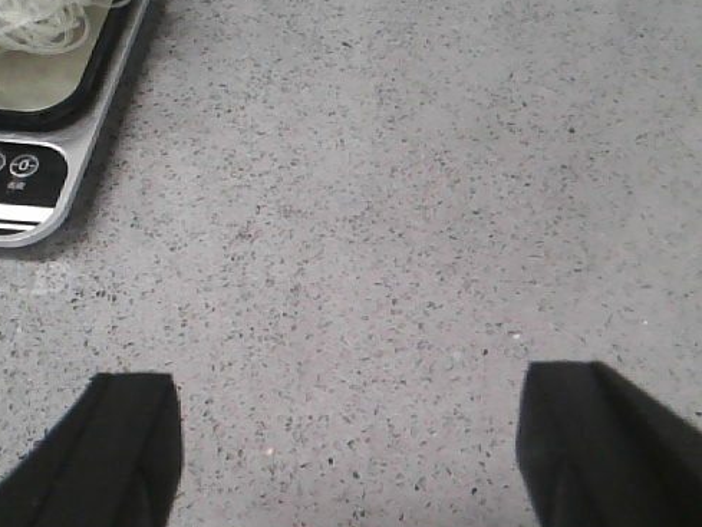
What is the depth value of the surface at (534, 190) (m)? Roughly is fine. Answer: 0.33
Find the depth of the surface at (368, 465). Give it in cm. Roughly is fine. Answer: 26
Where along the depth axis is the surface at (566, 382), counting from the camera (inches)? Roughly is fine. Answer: 4
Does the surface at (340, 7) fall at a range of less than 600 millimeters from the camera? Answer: yes
